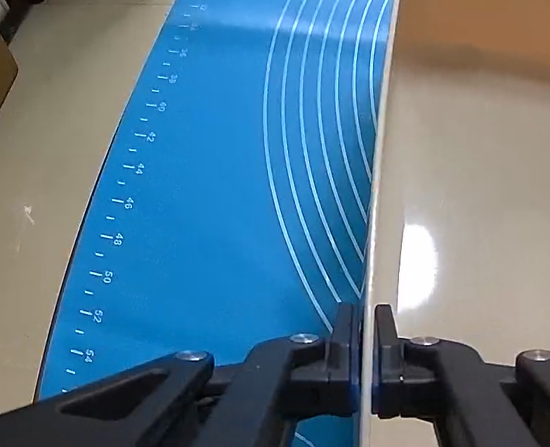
In camera coordinates, the surface at x=404, y=20 has a depth of 0.264 meters.
The camera sees the surface at x=331, y=365 at a depth of 0.102 meters.
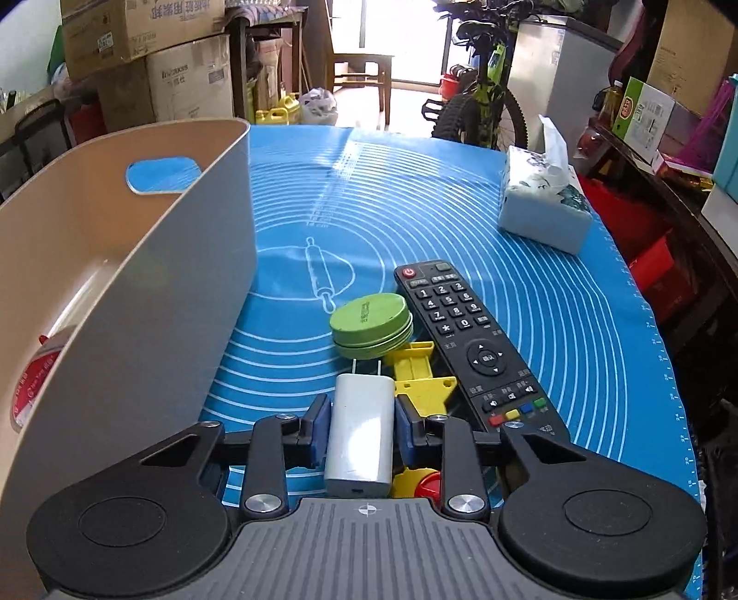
In camera coordinates, the surface at x=578, y=485 has a depth of 0.056 meters.
The camera sees the surface at x=544, y=235 at a depth of 0.299 meters.
